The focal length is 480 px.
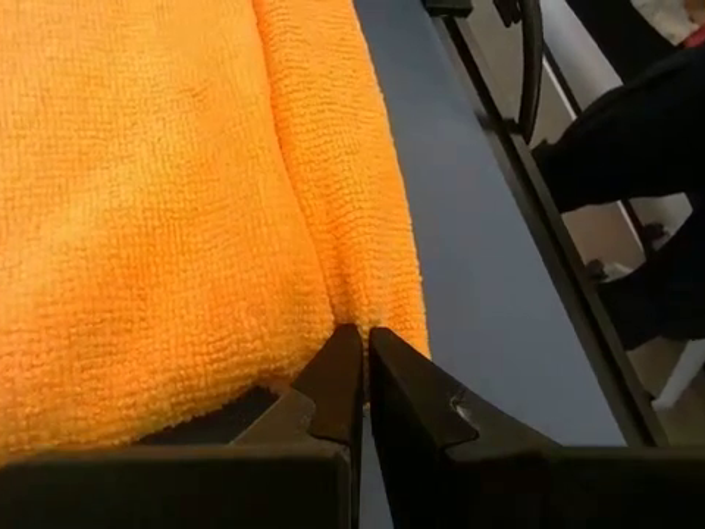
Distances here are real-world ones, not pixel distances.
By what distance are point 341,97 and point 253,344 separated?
67mm

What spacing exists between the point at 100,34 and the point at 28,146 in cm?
3.3

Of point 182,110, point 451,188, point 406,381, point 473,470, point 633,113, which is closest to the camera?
point 473,470

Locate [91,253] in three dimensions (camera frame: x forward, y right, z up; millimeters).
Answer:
(90, -51, 2)

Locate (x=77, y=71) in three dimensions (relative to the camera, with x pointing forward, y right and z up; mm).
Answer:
(103, -62, 44)

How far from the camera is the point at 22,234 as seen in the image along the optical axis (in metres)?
0.090

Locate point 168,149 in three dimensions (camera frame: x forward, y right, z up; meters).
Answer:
(0.106, -0.042, 0.026)

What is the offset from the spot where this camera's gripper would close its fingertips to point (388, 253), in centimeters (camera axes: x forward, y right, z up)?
(0.3, 0.6, 2.3)

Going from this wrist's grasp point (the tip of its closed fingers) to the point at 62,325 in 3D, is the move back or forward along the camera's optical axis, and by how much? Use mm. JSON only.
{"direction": "back", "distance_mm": 26}

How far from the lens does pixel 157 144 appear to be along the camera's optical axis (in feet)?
0.344

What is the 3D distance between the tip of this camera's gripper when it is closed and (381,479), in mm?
33

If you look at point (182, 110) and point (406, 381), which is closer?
point (406, 381)

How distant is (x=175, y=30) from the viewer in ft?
0.387

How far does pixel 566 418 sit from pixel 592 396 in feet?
0.046

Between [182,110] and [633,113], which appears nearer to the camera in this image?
[182,110]

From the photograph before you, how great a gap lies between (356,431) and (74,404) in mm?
56

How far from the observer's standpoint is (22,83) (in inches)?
3.88

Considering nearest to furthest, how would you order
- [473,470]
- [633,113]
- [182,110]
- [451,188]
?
1. [473,470]
2. [182,110]
3. [451,188]
4. [633,113]

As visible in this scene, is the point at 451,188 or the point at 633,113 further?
the point at 633,113

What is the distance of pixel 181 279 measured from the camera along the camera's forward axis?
98 millimetres

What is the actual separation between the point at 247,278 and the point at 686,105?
0.691 metres

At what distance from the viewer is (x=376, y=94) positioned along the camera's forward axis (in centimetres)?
12.7

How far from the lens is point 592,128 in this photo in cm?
72.7

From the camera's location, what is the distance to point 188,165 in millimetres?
106

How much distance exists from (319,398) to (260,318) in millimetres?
34

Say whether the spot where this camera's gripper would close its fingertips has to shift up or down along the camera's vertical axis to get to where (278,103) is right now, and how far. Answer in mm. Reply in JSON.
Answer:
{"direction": "up", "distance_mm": 61}

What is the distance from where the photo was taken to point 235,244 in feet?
0.342
